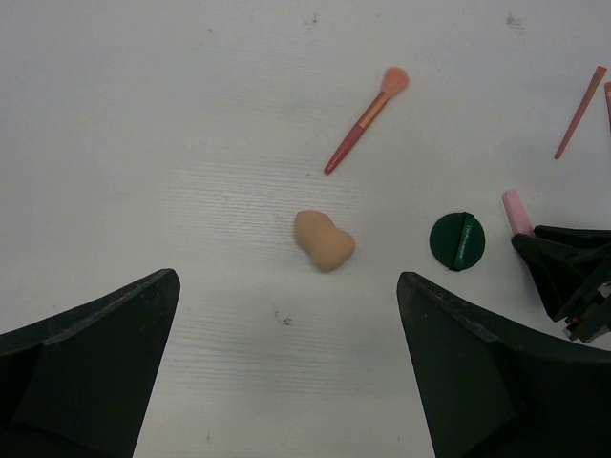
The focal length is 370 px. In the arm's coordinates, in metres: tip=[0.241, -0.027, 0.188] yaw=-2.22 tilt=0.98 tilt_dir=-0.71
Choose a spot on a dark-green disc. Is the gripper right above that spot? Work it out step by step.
Dark-green disc: at (456, 240)
Spot straight below the gripper: (276, 273)
Offset right in the picture ≈ 0.159 m
Offset up in the picture ≈ 0.029 m
Picture right, in the arm's axes = (cos(yaw), sin(yaw)) = (cos(-2.22), sin(-2.22)) = (-0.605, -0.797)
Picture up, in the arm's axes = (-sin(yaw), cos(yaw)) = (0.797, -0.605)
Move = offset right * picture right + offset up * picture up = 0.159 * (-0.605, -0.797) + 0.029 * (0.797, -0.605) = (-0.073, -0.144) m
Target = tip + move = (0.241, -0.027) + (-0.073, -0.144) = (0.168, -0.171) m
Distance to move = sqrt((-0.073)^2 + (-0.144)^2) = 0.161 m
Lined up (within 0.02 m)? 0.161 >= 0.02, so no
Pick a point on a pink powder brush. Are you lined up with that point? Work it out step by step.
Pink powder brush: at (395, 81)
Spot straight below the gripper: (276, 273)
Offset right in the picture ≈ 0.104 m
Offset up in the picture ≈ 0.173 m
Picture right, in the arm's axes = (cos(yaw), sin(yaw)) = (cos(-2.22), sin(-2.22)) = (-0.605, -0.797)
Picture up, in the arm's axes = (-sin(yaw), cos(yaw)) = (0.797, -0.605)
Move = offset right * picture right + offset up * picture up = 0.104 * (-0.605, -0.797) + 0.173 * (0.797, -0.605) = (0.075, -0.188) m
Target = tip + move = (0.241, -0.027) + (0.075, -0.188) = (0.316, -0.215) m
Distance to move = sqrt(0.075^2 + (-0.188)^2) = 0.202 m
Lined up (within 0.02 m)? 0.202 >= 0.02, so no
